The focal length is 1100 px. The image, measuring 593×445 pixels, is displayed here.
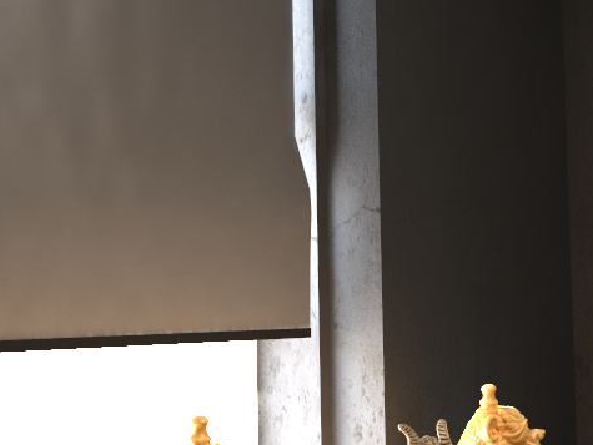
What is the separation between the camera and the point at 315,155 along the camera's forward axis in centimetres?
354

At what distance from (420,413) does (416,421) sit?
1.3 inches

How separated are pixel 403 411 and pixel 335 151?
84 centimetres

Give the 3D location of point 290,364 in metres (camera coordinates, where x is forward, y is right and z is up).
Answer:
(3.58, -0.02, -0.46)

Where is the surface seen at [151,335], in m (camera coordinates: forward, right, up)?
(3.01, -0.40, -0.31)

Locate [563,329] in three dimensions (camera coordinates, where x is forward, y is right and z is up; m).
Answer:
(4.15, 0.97, -0.39)

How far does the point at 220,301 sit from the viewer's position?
126 inches

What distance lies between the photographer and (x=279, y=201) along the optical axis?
339 cm

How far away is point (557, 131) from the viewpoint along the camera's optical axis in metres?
4.19

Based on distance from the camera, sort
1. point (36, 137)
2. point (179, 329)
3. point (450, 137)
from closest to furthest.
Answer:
point (36, 137) → point (179, 329) → point (450, 137)

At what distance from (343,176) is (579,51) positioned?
124 centimetres

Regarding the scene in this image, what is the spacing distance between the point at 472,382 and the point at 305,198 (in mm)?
849

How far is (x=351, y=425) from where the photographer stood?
3.46 meters

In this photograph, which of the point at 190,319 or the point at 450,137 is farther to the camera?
the point at 450,137

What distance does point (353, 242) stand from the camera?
11.4 feet

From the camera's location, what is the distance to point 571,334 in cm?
418

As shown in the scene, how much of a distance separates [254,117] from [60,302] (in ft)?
2.95

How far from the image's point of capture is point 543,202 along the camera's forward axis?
4099mm

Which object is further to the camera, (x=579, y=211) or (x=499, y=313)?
(x=579, y=211)

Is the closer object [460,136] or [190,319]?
[190,319]

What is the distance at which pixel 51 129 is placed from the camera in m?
2.81

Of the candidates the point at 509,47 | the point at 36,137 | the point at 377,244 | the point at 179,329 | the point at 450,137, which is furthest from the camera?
the point at 509,47

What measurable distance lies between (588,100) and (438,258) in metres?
1.01
